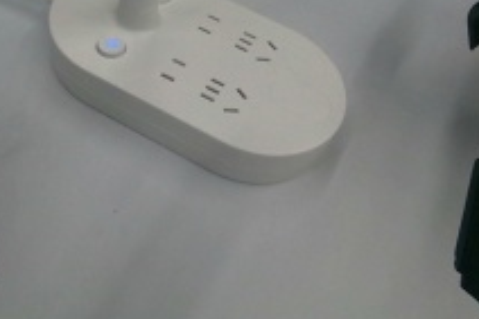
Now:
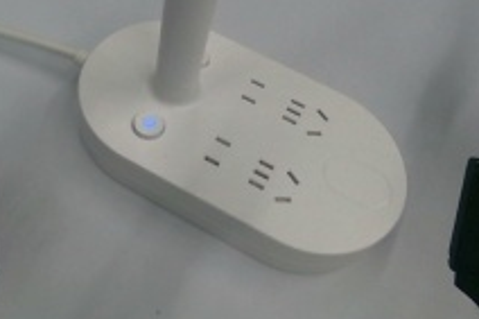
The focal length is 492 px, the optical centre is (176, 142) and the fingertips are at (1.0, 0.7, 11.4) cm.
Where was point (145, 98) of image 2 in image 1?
[110, 24]
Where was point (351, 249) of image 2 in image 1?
[294, 152]
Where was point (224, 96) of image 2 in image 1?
[182, 26]
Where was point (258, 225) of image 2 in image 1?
[208, 130]
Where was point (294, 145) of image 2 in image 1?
[244, 68]
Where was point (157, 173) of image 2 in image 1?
[117, 84]
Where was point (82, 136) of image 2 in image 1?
[51, 60]
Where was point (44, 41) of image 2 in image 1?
out of view
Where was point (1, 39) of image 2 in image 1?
out of view
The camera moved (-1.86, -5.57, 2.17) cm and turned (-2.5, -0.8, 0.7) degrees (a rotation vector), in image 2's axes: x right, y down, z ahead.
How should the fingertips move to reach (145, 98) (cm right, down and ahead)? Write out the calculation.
In image 1: (110, 24)
Lens distortion: small
Without the rotation = (110, 24) rotated by (2.5, 0.8, -0.7) degrees = (115, 2)
Parallax in y = 2 - 98 = -96 px
Pixels from centre = 2 - 142 = -140 px
Depth = (focal length * move down - pixels from centre * move ahead) / parallax = (492 * (-5.57) - (-140) * 2.17) / (-96) = (-2740.44 - (-303.8)) / (-96) = -2436.64 / (-96) = 25.4 cm
Right of the camera = (x - centre x) * depth / focal length = (145 - 176) * 25.4 / 492 = -1.6 cm
Down from the camera = (y - centre y) * depth / focal length = (98 - 142) * 25.4 / 492 = -2.3 cm
Offset = (right, down, depth) - fingertips = (-1.6, -2.3, 25.4) - (1.0, 0.7, 11.4) = (-2.6, -3.0, 14.0) cm
Is that point where the fingertips would close? no
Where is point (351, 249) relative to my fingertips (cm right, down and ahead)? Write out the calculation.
In image 1: (294, 152)
Lens distortion: small
Without the rotation = (294, 152) rotated by (2.5, 0.8, -0.7) degrees = (301, 129)
Parallax in y = 129 - 249 = -120 px
Pixels from centre = 129 - 142 = -13 px
Depth = (focal length * move down - pixels from centre * move ahead) / parallax = (492 * (-5.57) - (-13) * 2.17) / (-120) = (-2740.44 - (-28.21)) / (-120) = -2712.23 / (-120) = 22.6 cm
Right of the camera = (x - centre x) * depth / focal length = (351 - 176) * 22.6 / 492 = 8.0 cm
Down from the camera = (y - centre y) * depth / focal length = (249 - 142) * 22.6 / 492 = 4.9 cm
Offset = (right, down, depth) - fingertips = (8.0, 4.9, 22.6) - (1.0, 0.7, 11.4) = (7.0, 4.2, 11.2) cm
Is that point where the fingertips would close? no
